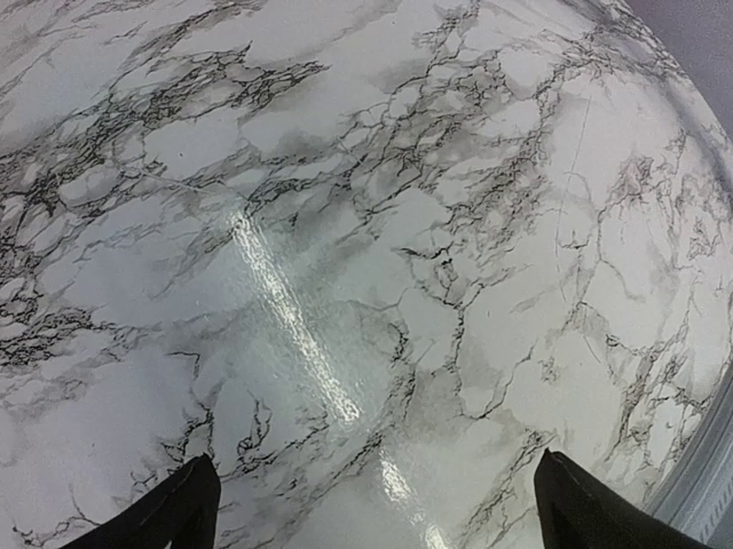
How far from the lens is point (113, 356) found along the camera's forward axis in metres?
0.157

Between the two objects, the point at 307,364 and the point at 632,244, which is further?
the point at 632,244

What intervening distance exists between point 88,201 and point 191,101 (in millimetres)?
85

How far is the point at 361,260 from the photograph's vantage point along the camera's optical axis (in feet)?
0.650

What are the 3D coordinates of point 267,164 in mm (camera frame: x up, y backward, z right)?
(65, -199, -58)

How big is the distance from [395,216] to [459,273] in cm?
4.7

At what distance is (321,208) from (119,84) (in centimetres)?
16.3

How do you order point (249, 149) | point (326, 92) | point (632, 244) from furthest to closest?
point (632, 244), point (326, 92), point (249, 149)

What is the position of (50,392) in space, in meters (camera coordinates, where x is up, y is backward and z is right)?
(-0.056, -0.143, -0.163)

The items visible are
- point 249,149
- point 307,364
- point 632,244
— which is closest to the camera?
point 307,364

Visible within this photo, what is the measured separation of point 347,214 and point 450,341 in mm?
86

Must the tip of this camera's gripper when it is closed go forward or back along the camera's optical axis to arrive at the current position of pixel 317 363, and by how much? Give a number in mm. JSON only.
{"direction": "forward", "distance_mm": 87}

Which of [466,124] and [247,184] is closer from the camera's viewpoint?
[247,184]

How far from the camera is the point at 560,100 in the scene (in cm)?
27.5

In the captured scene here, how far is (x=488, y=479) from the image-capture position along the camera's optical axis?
18.4cm

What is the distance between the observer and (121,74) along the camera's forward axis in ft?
0.628

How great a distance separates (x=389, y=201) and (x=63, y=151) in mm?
202

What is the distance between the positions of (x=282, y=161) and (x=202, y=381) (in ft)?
0.401

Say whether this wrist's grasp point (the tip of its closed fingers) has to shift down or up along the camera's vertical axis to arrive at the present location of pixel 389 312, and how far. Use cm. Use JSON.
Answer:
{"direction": "up", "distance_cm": 3.8}

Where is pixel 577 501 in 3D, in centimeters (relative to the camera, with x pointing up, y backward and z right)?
(-4.9, -6.9, 4.6)

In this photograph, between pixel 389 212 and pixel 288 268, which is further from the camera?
pixel 389 212

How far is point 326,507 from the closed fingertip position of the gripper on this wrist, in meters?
0.093

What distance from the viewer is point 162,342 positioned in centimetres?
16.5

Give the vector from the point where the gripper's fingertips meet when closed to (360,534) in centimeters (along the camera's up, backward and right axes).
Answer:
(-7.2, -7.0, -0.8)

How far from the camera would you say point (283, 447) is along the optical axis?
0.547 ft

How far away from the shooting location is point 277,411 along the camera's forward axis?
17.0cm

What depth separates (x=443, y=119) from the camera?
235mm
